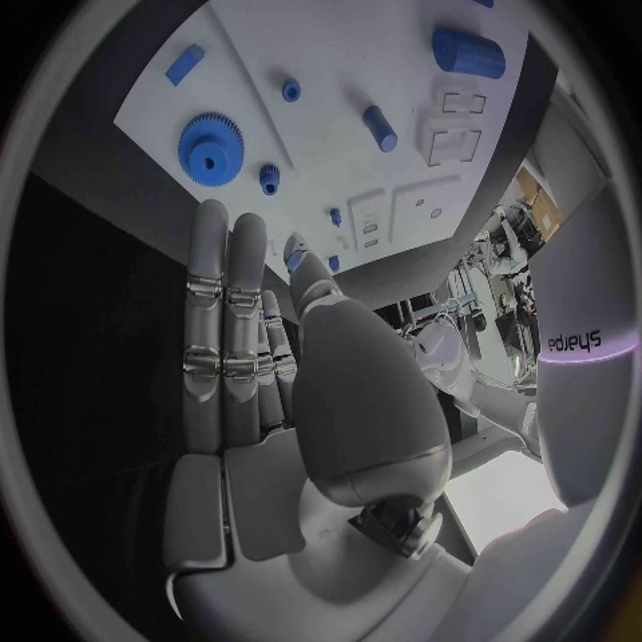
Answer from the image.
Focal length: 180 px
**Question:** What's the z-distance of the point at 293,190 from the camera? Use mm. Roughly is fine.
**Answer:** 188

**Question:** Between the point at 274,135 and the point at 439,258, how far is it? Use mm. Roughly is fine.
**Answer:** 473

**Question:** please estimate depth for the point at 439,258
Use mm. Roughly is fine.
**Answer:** 416

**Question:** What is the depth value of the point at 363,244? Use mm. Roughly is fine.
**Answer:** 295

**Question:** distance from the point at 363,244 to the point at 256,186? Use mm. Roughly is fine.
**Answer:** 193

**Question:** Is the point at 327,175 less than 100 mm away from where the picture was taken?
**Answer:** no

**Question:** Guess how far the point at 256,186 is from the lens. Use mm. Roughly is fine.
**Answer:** 171

